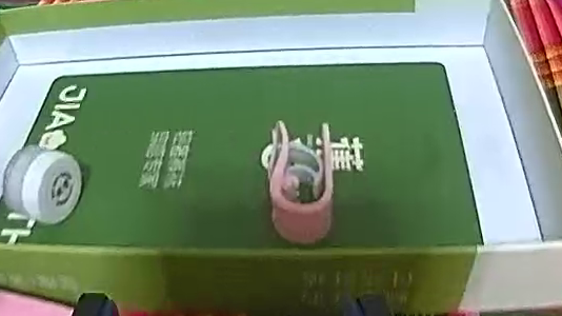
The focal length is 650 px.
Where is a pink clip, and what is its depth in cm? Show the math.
Location: (297, 166)
Opposite edges: (268, 182), (333, 182)
Size in the image = 333 - 268 = 65 px
Real size ~ 2.3 cm
Depth = focal length * real size / size in the image = 650 * 2.3 / 65 = 23.0 cm
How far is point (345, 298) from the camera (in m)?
0.191
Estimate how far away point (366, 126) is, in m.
0.259
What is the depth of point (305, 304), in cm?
19.5
